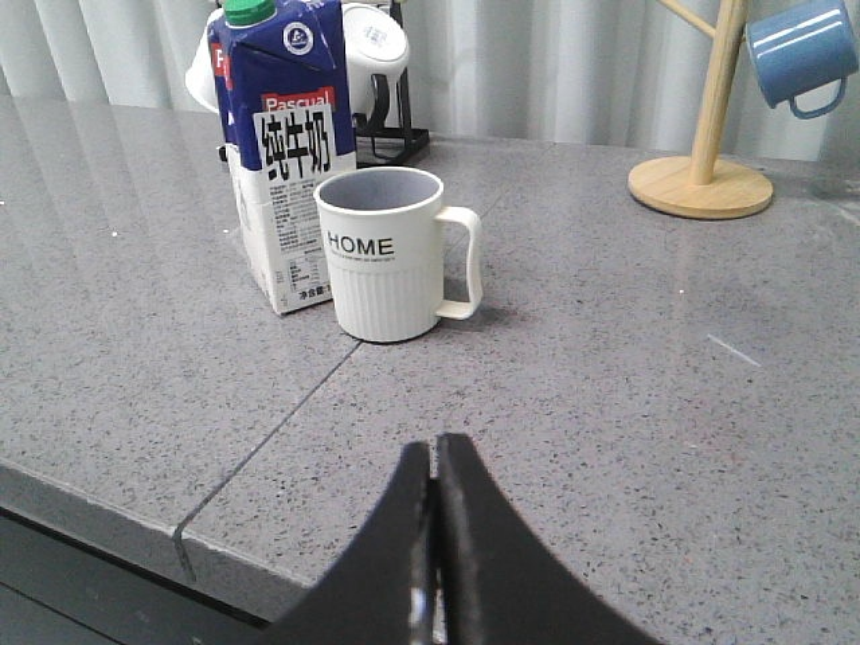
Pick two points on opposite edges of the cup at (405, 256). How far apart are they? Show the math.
True size ≈ 11.4 cm
Edges: (390, 167), (419, 333)
Size in pixels = sqrt((419 - 390)^2 + (333 - 167)^2) = 169 px
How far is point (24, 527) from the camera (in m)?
0.364
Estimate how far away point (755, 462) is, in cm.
33.6
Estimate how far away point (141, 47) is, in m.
1.020
